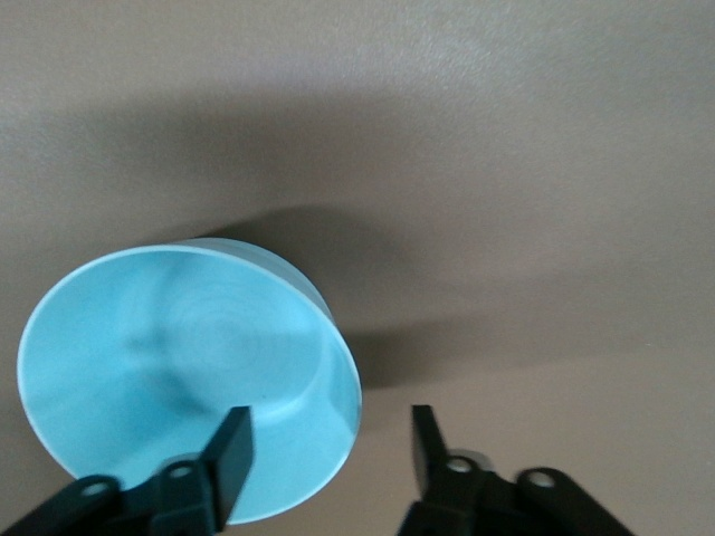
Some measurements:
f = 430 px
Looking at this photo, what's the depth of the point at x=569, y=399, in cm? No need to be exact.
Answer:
21 centimeters.
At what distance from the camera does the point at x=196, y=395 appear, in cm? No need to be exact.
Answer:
20 centimeters.
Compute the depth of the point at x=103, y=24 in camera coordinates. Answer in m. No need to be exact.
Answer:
0.15 meters.
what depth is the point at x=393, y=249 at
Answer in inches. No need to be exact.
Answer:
7 inches.
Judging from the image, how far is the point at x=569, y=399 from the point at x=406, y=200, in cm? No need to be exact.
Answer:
13 centimeters.
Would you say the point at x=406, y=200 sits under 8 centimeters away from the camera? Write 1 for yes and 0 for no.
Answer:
0
